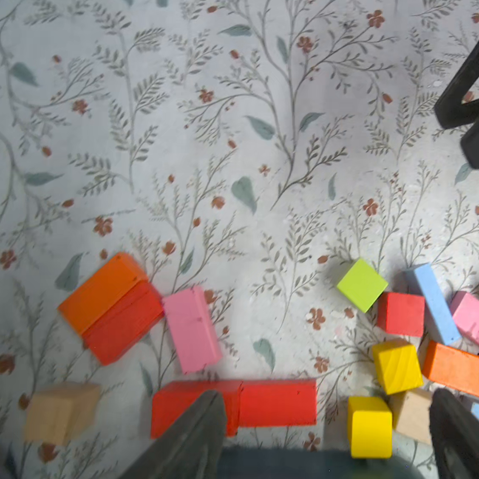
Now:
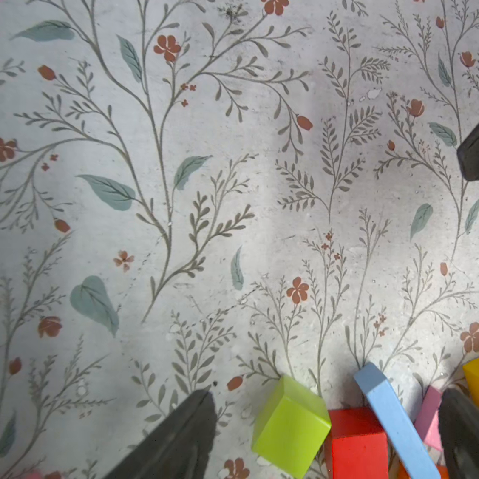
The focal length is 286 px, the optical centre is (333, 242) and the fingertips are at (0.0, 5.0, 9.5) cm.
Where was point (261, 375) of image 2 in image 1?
[340, 258]
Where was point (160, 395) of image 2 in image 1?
[275, 257]
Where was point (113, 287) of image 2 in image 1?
[256, 185]
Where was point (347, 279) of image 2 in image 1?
[405, 206]
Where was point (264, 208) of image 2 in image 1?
[353, 150]
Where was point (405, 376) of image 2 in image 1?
[440, 280]
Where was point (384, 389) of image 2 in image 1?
[426, 273]
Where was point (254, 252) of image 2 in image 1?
[344, 178]
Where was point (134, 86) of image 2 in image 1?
[282, 66]
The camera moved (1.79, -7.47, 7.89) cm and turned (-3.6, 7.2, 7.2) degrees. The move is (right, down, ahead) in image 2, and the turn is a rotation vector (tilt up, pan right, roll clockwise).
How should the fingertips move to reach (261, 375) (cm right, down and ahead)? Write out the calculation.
Same point in image 1: (340, 258)
Lens distortion: small
Without the rotation = (340, 258) rotated by (3.6, -7.2, -7.2) degrees = (305, 241)
Parallax in y = 241 - 375 = -134 px
Pixels from centre = 241 - 242 = -1 px
Depth = (focal length × move down - pixels from centre × move ahead) / parallax = (286 × (-7.47) - (-1) × 7.89) / (-134) = (-2136.42 - (-7.89)) / (-134) = -2128.53 / (-134) = 15.9 cm
Right of the camera ≈ -4.0 cm
Down from the camera ≈ 6.9 cm
From the fingertips = (right, down, depth) - fingertips = (-4.0, 6.9, 15.9) - (0.0, 5.0, 9.5) = (-4.0, 1.9, 6.4) cm
Would the fingertips close on that exact spot? no
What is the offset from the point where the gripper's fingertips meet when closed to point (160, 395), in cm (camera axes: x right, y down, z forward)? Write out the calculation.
Same point in image 1: (275, 257)
Lens distortion: small
Without the rotation = (275, 257) rotated by (3.6, -7.2, -7.2) degrees = (238, 249)
Parallax in y = 249 - 395 = -146 px
Pixels from centre = 249 - 242 = 7 px
Depth = (focal length × move down - pixels from centre × move ahead) / parallax = (286 × (-7.47) - 7 × 7.89) / (-146) = (-2136.42 - 55.23) / (-146) = -2191.65 / (-146) = 15.0 cm
Right of the camera ≈ -9.0 cm
Down from the camera ≈ 7.5 cm
From the fingertips = (right, down, depth) - fingertips = (-9.0, 7.5, 15.0) - (0.0, 5.0, 9.5) = (-9.0, 2.5, 5.5) cm
Would the fingertips close on that exact spot? no
